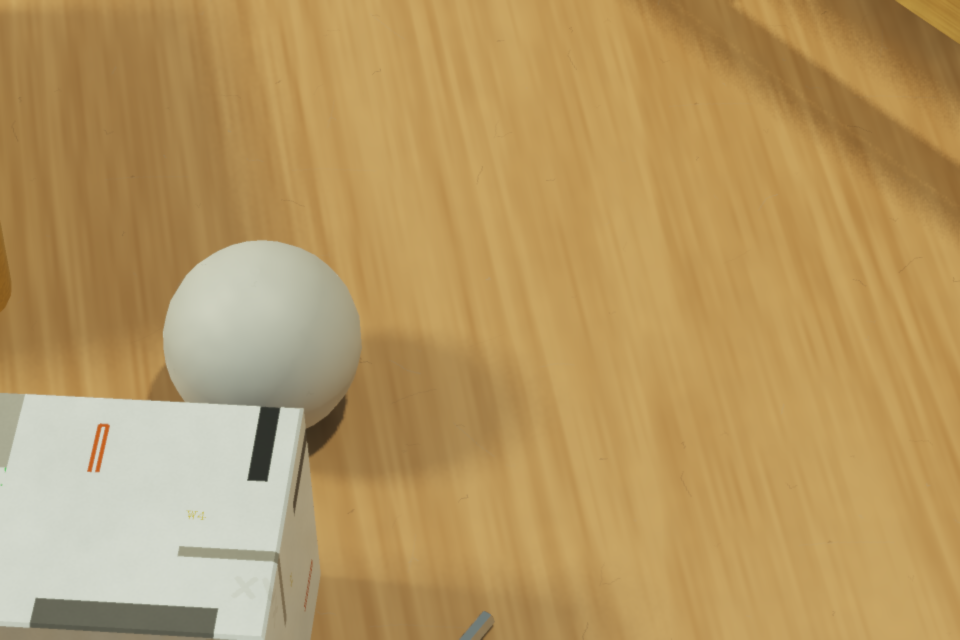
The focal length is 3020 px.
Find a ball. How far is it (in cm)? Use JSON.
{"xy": [263, 331], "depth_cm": 78.5}
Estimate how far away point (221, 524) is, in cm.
71.7
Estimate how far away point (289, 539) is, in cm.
72.8
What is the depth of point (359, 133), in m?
0.90
